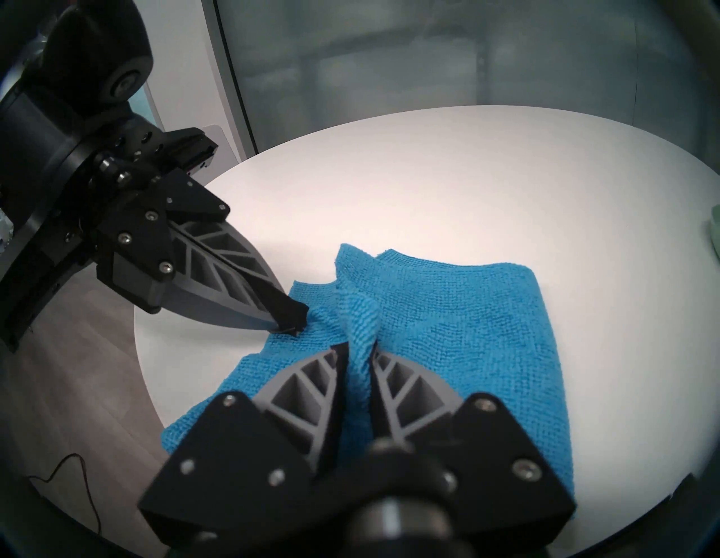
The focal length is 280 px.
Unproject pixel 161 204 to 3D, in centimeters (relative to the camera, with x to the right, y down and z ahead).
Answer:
(-8.1, -2.8, 10.5)

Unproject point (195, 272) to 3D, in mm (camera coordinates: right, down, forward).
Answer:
(-71, 0, 116)

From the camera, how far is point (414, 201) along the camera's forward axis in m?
0.266

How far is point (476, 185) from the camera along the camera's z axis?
0.276 meters

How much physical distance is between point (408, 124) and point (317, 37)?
1.847ft

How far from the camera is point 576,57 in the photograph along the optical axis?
1.845ft

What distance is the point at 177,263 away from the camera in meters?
0.111

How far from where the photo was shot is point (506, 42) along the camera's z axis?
62.7 cm

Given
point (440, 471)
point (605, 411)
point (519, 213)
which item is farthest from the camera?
point (519, 213)

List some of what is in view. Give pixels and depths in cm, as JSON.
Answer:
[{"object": "napkin", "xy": [466, 331], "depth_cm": 12.7}]

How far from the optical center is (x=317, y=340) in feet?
0.468

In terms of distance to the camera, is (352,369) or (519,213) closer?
(352,369)

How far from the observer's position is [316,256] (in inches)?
8.48

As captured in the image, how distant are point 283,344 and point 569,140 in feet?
1.633

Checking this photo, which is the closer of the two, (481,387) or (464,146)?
(481,387)

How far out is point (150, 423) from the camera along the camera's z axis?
0.877 m

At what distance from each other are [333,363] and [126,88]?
0.120 m

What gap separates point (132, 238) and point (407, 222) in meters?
0.196
